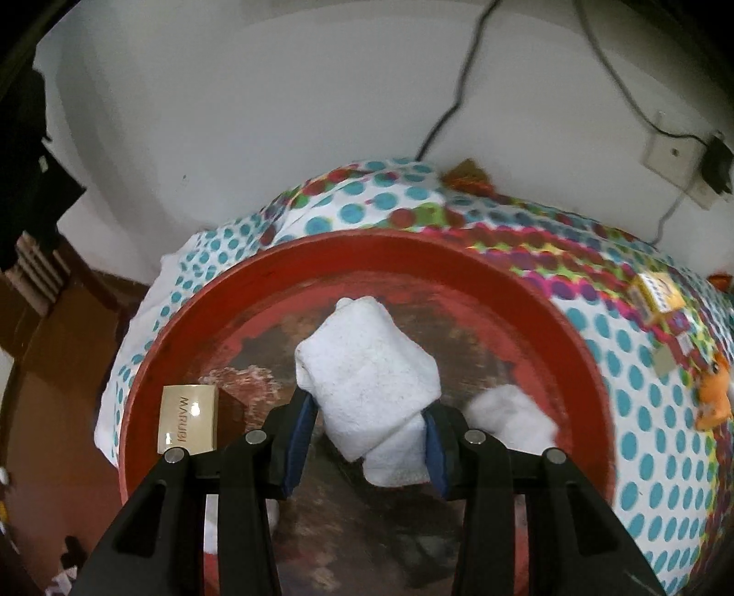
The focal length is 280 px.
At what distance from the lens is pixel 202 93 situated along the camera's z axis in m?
0.280

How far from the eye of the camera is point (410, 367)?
93 millimetres

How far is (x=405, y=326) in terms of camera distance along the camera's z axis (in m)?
0.209

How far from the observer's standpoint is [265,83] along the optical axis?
0.870 ft

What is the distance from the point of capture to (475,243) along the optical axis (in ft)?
0.830

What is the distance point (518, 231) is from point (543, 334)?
14.4 cm

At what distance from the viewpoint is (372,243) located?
0.219 meters

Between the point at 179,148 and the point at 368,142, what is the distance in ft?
1.201

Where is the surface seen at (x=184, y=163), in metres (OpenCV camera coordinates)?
(-0.348, -0.282, 0.406)

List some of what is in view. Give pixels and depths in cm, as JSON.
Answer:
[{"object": "red tray", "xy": [192, 321], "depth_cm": 18.8}]

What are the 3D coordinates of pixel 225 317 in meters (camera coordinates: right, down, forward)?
(-0.115, 0.006, 0.212)

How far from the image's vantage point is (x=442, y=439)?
7.5cm

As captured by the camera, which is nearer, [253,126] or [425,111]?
[425,111]

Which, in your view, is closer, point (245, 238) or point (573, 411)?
point (573, 411)

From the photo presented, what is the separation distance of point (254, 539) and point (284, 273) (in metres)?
0.205

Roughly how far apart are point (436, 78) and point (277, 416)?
33.7 cm

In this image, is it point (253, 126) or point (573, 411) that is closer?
point (573, 411)

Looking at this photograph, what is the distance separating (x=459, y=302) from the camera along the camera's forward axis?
0.717 feet
